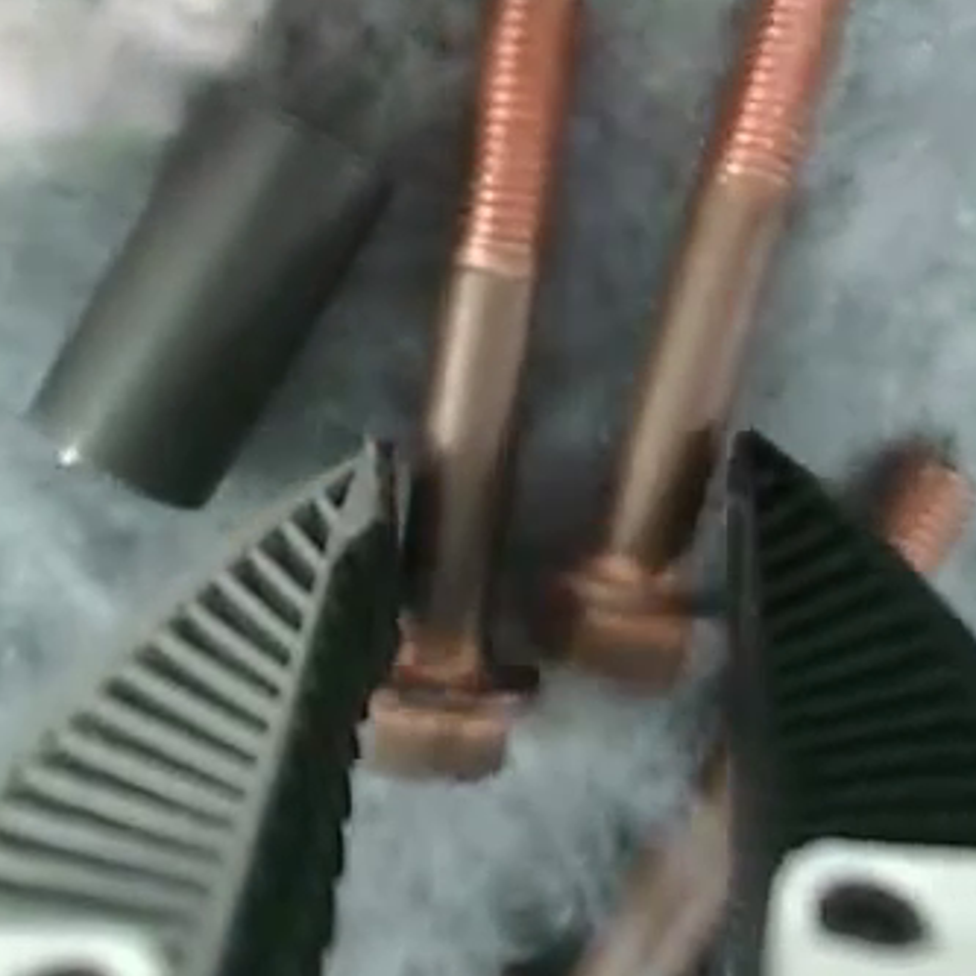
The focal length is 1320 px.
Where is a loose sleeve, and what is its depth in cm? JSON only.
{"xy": [191, 291], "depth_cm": 11.3}
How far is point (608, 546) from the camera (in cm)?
12.8
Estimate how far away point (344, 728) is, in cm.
10.5
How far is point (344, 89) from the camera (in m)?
0.127
